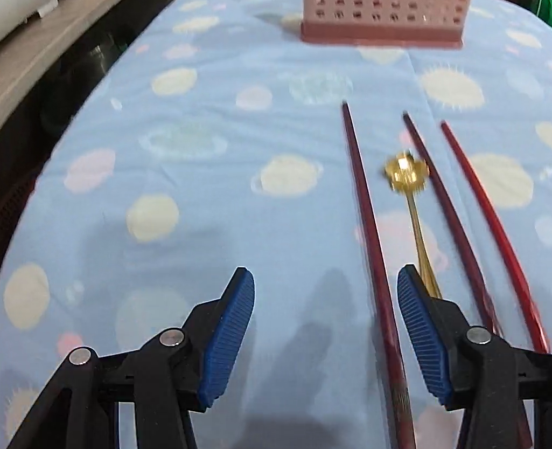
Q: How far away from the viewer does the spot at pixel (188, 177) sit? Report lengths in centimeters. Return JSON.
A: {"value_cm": 21.3}
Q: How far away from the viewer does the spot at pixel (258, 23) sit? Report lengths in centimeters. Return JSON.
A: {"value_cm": 34.1}
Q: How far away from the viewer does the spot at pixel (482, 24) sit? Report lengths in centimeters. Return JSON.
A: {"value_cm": 32.9}
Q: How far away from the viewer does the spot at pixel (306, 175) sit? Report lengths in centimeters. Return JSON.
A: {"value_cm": 20.5}
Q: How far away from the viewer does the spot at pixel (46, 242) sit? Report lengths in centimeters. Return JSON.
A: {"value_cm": 19.4}
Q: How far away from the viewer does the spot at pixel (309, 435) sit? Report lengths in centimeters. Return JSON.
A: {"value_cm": 12.6}
